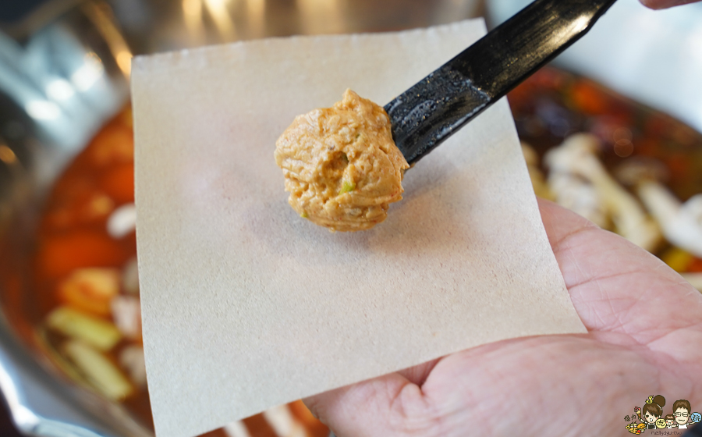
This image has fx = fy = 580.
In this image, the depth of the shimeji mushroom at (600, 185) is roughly 21.0 centimetres.
